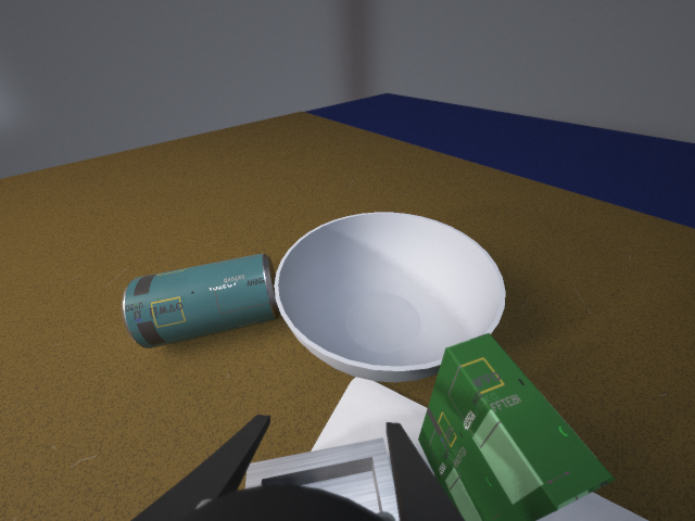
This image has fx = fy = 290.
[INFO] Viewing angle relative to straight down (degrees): 50 degrees
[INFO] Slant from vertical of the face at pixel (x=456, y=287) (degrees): 34 degrees
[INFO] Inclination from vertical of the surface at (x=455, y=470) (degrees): 0 degrees
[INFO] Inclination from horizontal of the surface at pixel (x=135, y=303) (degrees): 32 degrees
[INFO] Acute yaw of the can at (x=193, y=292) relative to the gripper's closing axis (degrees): 18 degrees
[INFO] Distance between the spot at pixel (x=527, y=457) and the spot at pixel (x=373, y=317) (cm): 19 cm
